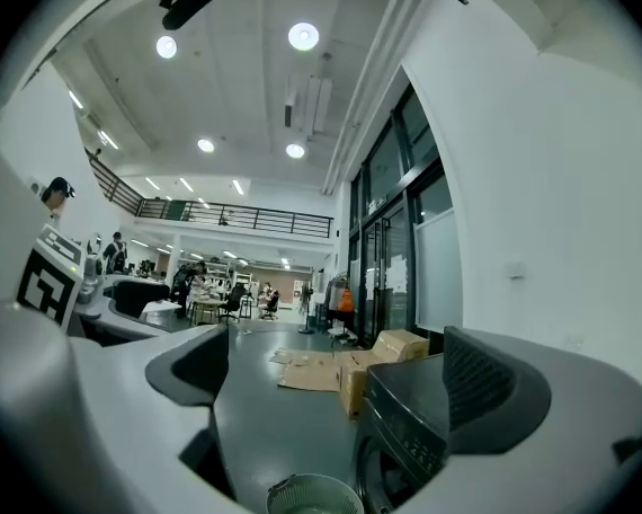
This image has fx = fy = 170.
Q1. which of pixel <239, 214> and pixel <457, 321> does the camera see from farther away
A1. Pixel <239, 214> is more distant.

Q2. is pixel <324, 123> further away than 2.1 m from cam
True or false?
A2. True.

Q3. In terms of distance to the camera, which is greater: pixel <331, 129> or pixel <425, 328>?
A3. Pixel <331, 129> lies farther out.

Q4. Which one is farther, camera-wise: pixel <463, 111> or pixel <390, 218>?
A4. Pixel <390, 218>, it's more distant.

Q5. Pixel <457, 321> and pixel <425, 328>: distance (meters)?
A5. Close to 0.45 m.

